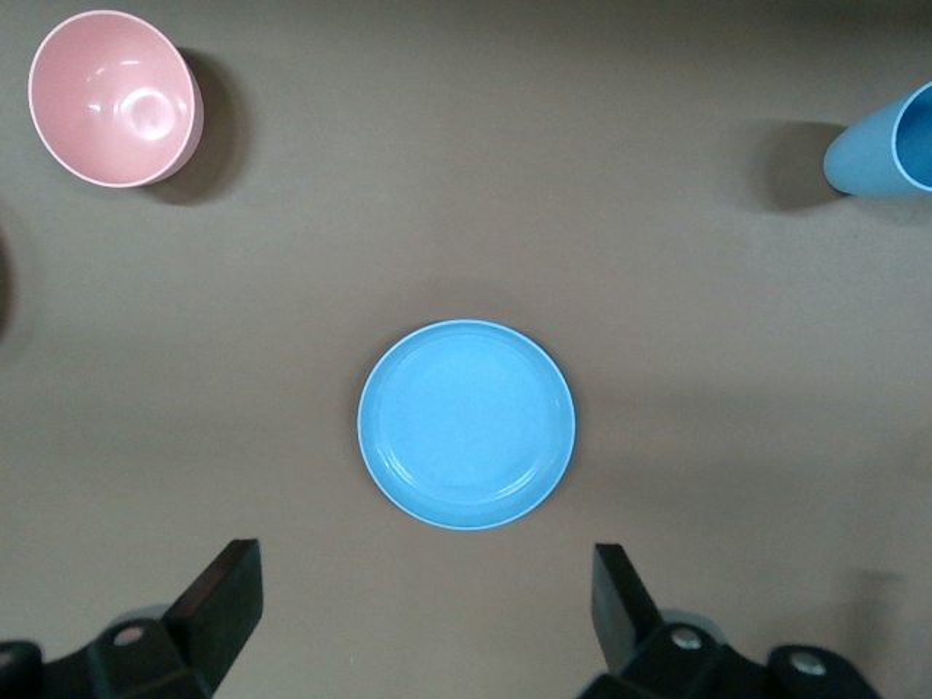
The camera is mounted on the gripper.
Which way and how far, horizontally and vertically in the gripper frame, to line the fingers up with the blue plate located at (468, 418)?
Right 0.013 m and down 0.045 m
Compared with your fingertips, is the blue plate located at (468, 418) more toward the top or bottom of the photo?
Top
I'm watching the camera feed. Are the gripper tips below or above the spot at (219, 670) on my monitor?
Above
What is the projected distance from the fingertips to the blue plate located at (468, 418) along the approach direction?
0.363 m
